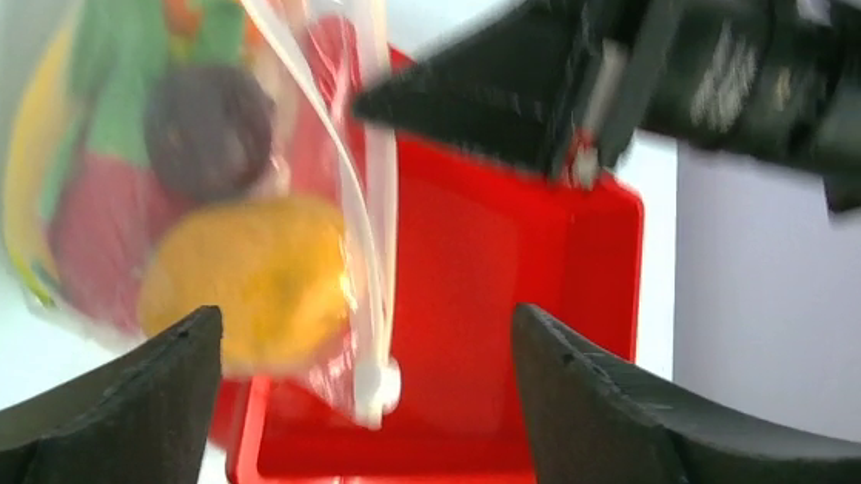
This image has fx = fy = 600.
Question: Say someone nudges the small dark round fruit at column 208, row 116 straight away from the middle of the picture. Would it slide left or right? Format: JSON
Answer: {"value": "left"}

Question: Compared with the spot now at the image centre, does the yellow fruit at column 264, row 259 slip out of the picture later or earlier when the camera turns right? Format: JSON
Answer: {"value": "earlier"}

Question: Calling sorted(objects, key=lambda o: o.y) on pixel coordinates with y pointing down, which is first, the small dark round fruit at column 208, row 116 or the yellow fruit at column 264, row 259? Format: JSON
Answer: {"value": "the small dark round fruit"}

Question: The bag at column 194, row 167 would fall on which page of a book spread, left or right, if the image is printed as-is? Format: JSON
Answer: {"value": "left"}

